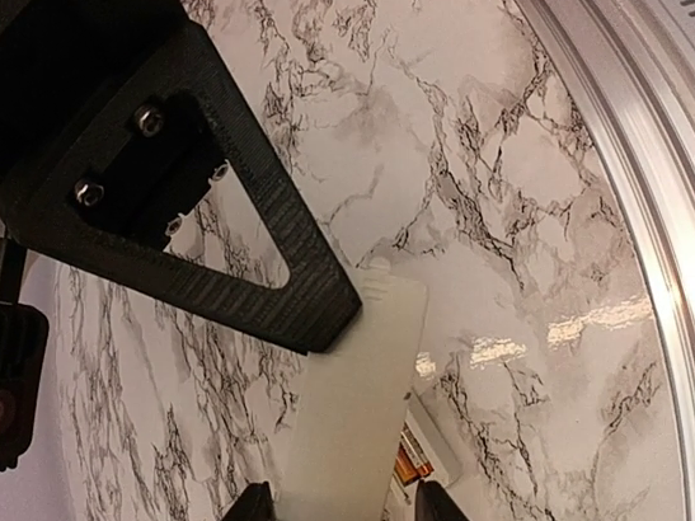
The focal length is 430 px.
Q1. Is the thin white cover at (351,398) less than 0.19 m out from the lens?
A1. yes

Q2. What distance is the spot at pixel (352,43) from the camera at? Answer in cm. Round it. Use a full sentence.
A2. From the viewpoint of this photo, the spot at pixel (352,43) is 31 cm away.

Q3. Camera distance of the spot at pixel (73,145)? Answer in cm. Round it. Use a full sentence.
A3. The spot at pixel (73,145) is at a depth of 8 cm.

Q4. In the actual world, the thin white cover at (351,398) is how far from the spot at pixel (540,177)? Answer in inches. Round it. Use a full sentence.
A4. The distance separating the thin white cover at (351,398) and the spot at pixel (540,177) is roughly 7 in.

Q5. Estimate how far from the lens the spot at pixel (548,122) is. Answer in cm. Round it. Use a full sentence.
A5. From the lens, the spot at pixel (548,122) is about 22 cm away.

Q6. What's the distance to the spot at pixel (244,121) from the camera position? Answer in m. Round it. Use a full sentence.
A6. In this image, the depth of the spot at pixel (244,121) is roughly 0.09 m.

